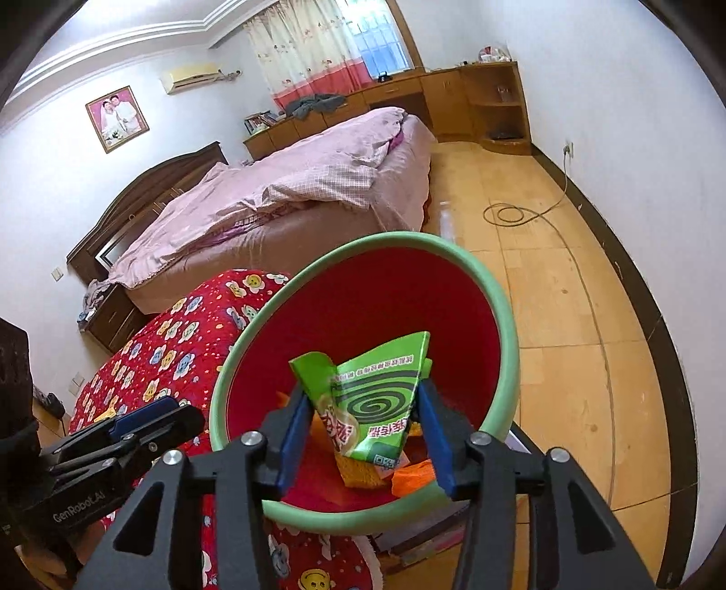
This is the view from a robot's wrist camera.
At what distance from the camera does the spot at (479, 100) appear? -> 170.1 cm
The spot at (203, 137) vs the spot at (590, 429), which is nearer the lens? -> the spot at (590, 429)
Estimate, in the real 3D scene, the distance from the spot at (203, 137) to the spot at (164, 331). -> 319.8 cm
